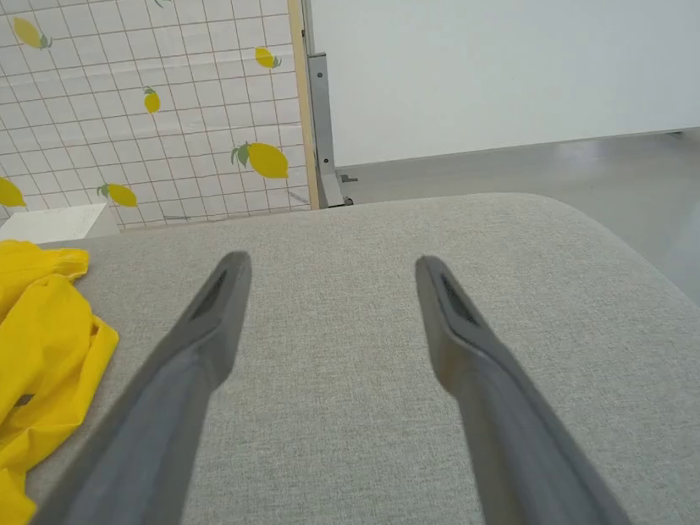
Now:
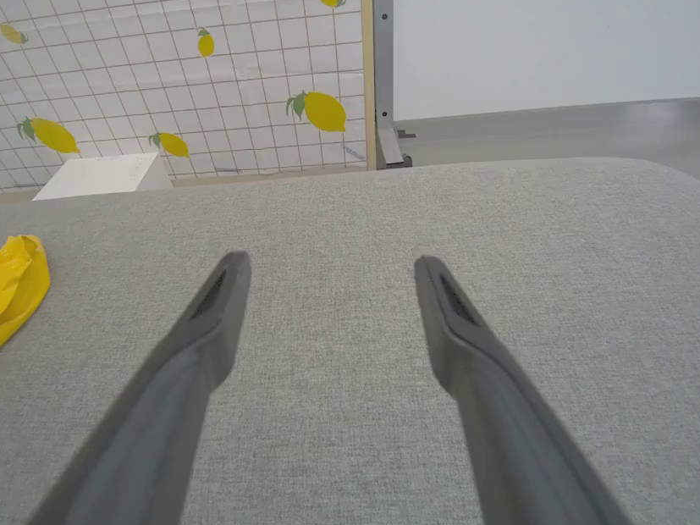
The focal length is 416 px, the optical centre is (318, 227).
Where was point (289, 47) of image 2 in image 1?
[231, 103]
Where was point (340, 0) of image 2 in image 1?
[276, 62]
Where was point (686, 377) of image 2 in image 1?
[543, 371]
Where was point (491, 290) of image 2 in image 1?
[387, 309]
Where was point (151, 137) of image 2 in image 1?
[99, 189]
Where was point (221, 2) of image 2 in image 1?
[165, 64]
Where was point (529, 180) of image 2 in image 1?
[430, 216]
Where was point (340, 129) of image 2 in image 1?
[283, 175]
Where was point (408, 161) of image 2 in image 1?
[349, 203]
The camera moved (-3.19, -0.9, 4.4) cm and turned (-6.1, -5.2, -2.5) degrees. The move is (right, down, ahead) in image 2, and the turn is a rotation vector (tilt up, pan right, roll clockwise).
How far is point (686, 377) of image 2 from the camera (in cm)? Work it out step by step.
Same point in image 1: (543, 371)
Lens distortion: too large to triangulate
Depth ~ 21.7 cm
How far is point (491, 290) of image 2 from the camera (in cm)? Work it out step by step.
Same point in image 1: (387, 309)
Lens distortion: small
With the camera's turn undone = (387, 309) rotated by (6.1, 5.2, 2.5) degrees = (422, 269)
Parallax in x = 422 - 491 = -69 px
Pixels from centre = 422 - 318 = 104 px
Depth = (focal length * move right - pixels from centre * move ahead) / parallax = (416 * (-3.19) - 104 * 4.4) / (-69) = (-1327.04 - 457.6) / (-69) = -1784.64 / (-69) = 25.9 cm
